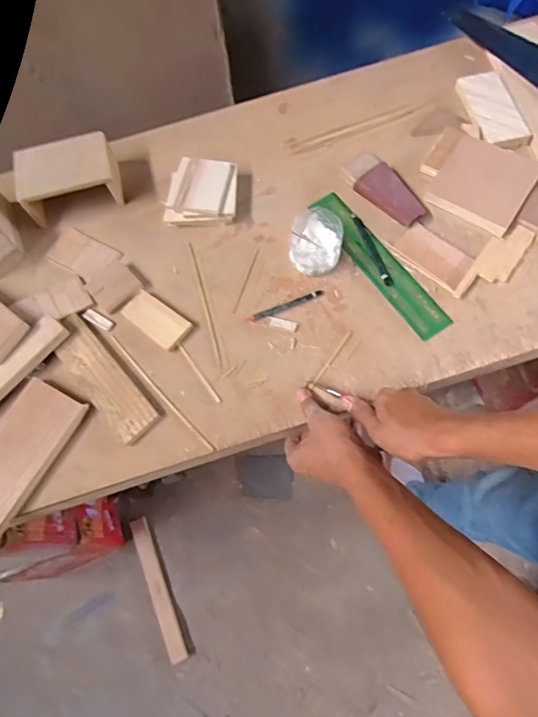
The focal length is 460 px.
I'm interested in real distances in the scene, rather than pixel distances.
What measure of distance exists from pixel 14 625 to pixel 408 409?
121.7cm

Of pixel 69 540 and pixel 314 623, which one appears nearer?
pixel 69 540

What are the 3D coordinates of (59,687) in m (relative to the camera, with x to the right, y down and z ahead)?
(-0.505, 0.791, 1.123)

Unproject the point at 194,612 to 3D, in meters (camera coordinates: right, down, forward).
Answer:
(-0.189, 0.648, 1.188)

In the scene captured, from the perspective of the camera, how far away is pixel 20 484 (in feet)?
1.732

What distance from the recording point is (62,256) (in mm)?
649

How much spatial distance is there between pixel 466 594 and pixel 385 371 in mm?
292

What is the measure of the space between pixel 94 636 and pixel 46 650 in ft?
0.403

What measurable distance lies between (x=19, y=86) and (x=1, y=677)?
4.327ft

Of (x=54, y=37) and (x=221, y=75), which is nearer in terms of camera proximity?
(x=54, y=37)

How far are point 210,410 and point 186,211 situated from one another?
28.1cm

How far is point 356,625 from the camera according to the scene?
1175mm

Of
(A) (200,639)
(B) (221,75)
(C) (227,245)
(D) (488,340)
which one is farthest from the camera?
(A) (200,639)

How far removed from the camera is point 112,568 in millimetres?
1192

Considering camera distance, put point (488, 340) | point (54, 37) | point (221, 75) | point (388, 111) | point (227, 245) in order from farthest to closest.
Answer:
1. point (221, 75)
2. point (54, 37)
3. point (388, 111)
4. point (227, 245)
5. point (488, 340)

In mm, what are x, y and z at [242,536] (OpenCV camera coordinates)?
(-70, 476, 1246)

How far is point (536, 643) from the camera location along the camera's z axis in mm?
277

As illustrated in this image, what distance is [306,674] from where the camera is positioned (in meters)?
1.145

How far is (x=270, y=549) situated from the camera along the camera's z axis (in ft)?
4.048

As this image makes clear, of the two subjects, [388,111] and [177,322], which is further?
[388,111]

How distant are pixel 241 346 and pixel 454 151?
1.329 ft

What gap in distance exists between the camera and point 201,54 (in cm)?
86.5

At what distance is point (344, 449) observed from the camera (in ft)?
1.546
